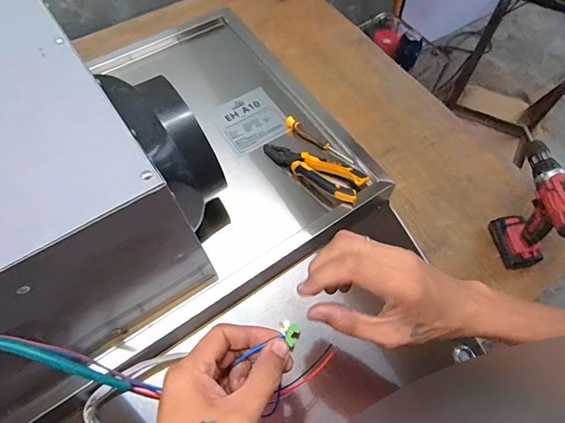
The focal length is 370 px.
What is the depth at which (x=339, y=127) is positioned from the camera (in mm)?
585

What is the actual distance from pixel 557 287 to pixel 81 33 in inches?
78.79

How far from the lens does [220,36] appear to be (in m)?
0.721

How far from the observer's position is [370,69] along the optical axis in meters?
1.046

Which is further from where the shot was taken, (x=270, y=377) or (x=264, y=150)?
(x=264, y=150)

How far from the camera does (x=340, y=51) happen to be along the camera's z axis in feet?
3.613

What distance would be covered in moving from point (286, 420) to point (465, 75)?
1.947 meters

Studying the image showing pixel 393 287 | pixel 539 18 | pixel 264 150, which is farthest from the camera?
pixel 539 18

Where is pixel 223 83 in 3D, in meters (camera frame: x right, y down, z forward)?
(-0.101, -0.223, 0.681)

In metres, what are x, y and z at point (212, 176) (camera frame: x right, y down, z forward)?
(-0.077, -0.038, 0.431)

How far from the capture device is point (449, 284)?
0.302 meters

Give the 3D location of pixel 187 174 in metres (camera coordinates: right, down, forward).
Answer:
(-0.099, -0.039, 0.410)

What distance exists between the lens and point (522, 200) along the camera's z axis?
82.3 cm

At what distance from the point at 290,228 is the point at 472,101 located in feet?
6.638

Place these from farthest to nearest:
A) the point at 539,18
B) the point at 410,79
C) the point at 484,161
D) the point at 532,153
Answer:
1. the point at 539,18
2. the point at 410,79
3. the point at 484,161
4. the point at 532,153

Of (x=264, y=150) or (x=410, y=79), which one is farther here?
(x=410, y=79)

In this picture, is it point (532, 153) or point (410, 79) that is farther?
point (410, 79)

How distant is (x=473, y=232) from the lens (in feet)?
2.599

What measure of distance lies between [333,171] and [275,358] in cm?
32.6

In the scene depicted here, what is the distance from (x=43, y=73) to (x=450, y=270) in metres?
0.720

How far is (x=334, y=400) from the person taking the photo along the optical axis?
0.779 meters

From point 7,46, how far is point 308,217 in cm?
41.2

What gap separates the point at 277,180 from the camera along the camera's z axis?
0.608 m
